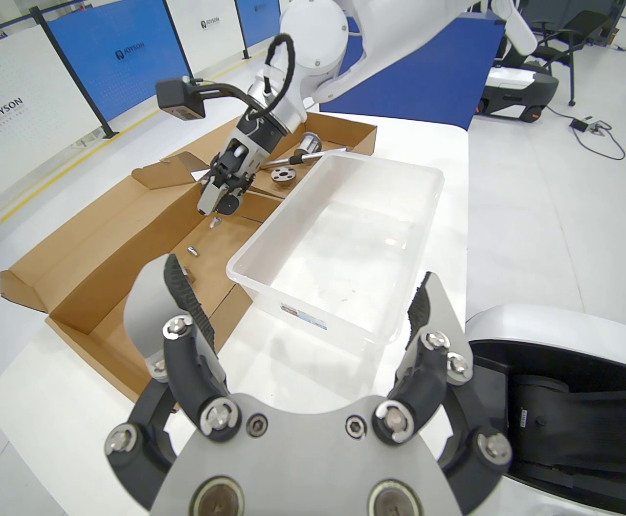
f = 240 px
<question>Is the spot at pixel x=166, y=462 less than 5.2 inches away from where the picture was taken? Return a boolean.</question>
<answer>true</answer>
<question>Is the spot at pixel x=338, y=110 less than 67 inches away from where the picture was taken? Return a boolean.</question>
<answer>true</answer>
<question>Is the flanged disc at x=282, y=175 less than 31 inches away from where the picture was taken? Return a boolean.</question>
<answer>true</answer>
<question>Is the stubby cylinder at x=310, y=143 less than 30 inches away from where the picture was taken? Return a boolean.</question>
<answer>true</answer>
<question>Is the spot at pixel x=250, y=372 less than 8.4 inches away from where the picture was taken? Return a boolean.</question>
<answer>false</answer>
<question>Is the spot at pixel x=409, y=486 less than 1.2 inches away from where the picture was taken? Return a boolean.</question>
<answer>false</answer>
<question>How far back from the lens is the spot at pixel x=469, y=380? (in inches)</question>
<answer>3.0 inches</answer>
